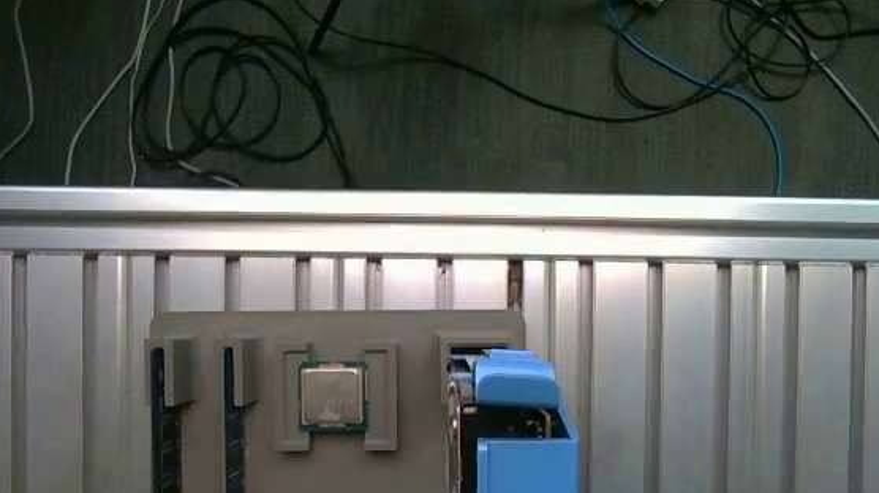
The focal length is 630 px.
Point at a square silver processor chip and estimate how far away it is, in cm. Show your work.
Position in the image: (331, 386)
Edge pixels: (332, 364), (332, 430)
Span in the image = 430 − 364 = 66 px
Actual span ≈ 3.5 cm
Distance from the camera = focal length × actual span ÷ span in the image = 630 × 3.5 ÷ 66 = 33.4 cm
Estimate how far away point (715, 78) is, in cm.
120.2
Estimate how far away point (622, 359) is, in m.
0.357
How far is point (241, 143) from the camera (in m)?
1.191
